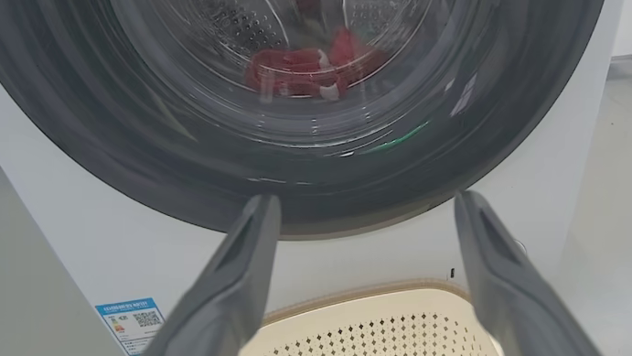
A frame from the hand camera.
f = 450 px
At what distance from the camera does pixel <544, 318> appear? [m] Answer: Around 0.066 m.
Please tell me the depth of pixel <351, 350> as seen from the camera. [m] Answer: Close to 0.494 m.
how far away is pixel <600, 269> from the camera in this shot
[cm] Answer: That's 60.1 cm.
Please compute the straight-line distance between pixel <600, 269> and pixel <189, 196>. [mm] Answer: Close to 551 mm.
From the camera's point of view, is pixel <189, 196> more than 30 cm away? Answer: Yes.
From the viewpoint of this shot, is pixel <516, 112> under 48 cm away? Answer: Yes.
